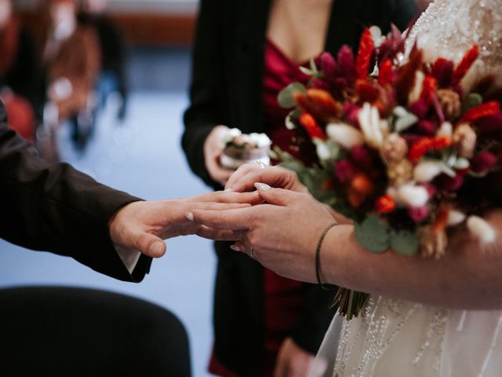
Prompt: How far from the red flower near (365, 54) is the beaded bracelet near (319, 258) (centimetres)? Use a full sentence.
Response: Measured point to point, the beaded bracelet near (319, 258) and the red flower near (365, 54) are 23.7cm apart.

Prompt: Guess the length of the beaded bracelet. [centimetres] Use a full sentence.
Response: Based on the photo, the length of the beaded bracelet is estimated at 7.0cm.

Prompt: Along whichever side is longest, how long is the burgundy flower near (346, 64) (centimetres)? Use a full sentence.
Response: The span of the burgundy flower near (346, 64) along its longest direction is 4.1cm.

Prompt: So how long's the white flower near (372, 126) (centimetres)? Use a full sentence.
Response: The true length of the white flower near (372, 126), not its pixel size, is 4.9cm.

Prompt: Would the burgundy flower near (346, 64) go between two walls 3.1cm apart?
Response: yes

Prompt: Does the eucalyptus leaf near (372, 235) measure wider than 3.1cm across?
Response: yes

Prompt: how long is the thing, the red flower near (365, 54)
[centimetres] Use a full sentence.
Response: Judging from the image, the red flower near (365, 54) is about 5.6cm long.

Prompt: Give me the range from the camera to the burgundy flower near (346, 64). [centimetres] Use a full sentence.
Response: Seen from the camera, the burgundy flower near (346, 64) lies at a depth of 107.1cm.

